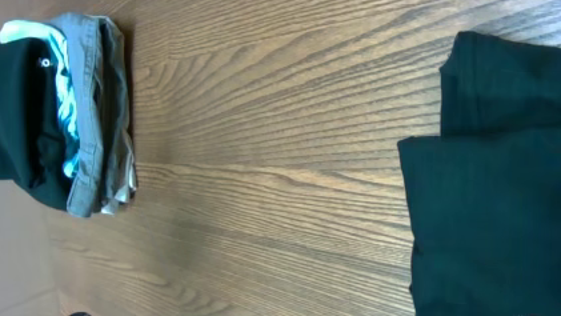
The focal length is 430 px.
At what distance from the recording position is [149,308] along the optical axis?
0.641 meters

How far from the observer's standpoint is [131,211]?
0.644m

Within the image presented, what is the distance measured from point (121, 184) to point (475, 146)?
0.498 metres

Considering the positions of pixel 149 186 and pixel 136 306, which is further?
pixel 136 306

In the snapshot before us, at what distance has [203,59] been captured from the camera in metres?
0.482

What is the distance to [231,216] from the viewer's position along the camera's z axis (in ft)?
1.571

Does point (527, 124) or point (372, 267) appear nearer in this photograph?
point (527, 124)

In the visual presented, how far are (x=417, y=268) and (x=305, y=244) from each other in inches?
5.86

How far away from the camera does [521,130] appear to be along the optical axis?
21.7 centimetres

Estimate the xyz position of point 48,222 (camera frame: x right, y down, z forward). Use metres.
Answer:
(-0.477, 0.133, 0.908)

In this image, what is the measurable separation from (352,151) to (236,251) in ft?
0.645

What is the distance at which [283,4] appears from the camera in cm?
39.2

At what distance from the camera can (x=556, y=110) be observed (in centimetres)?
22.3

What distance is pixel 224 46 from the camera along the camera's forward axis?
1.490ft

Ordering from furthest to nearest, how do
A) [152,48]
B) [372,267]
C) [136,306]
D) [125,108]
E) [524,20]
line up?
[136,306], [125,108], [152,48], [372,267], [524,20]

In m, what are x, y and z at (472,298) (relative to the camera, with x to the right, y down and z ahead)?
(0.113, 0.083, 0.245)

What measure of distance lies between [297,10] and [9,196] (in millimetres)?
768

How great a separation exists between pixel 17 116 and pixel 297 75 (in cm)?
38.7

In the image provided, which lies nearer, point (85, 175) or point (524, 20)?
point (524, 20)

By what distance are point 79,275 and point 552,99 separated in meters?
0.838

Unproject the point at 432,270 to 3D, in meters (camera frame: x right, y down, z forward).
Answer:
(0.095, 0.070, 0.261)

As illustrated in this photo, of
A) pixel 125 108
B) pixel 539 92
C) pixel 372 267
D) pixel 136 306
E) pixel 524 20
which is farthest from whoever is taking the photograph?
pixel 136 306

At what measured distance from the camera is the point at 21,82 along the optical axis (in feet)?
1.830
